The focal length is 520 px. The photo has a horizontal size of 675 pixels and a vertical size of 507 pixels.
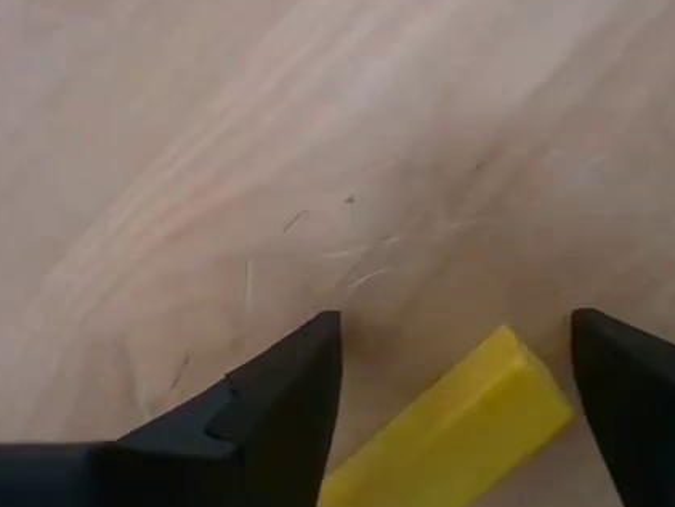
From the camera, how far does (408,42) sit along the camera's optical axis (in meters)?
0.106

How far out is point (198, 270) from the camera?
0.393 ft

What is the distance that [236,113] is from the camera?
0.374ft

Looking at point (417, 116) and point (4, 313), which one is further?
point (4, 313)

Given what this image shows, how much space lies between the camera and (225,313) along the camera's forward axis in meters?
0.120

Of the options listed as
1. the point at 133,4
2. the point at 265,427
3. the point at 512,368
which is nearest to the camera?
the point at 265,427

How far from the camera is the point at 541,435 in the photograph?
0.094 m

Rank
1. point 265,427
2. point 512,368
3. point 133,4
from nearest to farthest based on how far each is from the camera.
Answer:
point 265,427 → point 512,368 → point 133,4

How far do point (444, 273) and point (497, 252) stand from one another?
0.040 ft

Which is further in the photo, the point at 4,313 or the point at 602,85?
the point at 4,313

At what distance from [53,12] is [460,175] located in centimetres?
9.4

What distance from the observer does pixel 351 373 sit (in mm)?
117

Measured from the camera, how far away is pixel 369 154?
0.361ft

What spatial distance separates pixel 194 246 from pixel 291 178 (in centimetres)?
2.6

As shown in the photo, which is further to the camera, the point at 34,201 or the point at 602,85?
the point at 34,201

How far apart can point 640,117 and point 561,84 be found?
0.058ft

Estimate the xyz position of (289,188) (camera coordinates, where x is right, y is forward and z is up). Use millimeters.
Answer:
(-10, 114, 14)

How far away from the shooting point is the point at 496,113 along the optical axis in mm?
105

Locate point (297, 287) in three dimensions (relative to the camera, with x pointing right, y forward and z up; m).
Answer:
(-0.008, 0.116, -0.008)

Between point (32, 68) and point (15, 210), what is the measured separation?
0.032 meters

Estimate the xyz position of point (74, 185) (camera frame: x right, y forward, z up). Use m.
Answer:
(-0.058, 0.123, 0.015)

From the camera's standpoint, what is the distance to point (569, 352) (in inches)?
4.25
